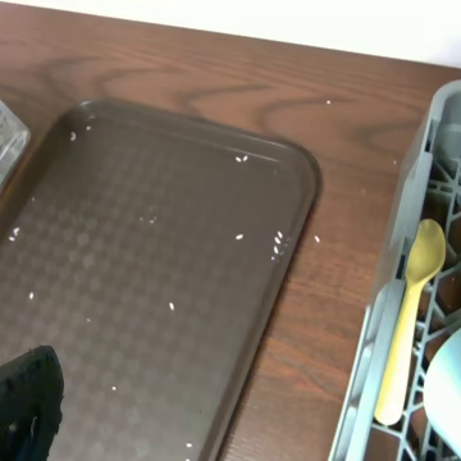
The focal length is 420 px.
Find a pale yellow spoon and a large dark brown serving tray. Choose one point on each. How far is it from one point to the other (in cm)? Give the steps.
Pale yellow spoon: at (428, 254), depth: about 32.5 cm
Large dark brown serving tray: at (137, 268), depth: about 39.1 cm
Difference in the image plane: about 24.7 cm
Depth difference = 39.1 - 32.5 = 6.6 cm
Straight-line distance = sqrt(difference in the image plane^2 + depth difference^2) = sqrt(24.7^2 + 6.6^2) = 25.6 cm
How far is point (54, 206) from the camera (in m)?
0.43
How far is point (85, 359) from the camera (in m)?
0.36
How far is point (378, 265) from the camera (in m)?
0.36
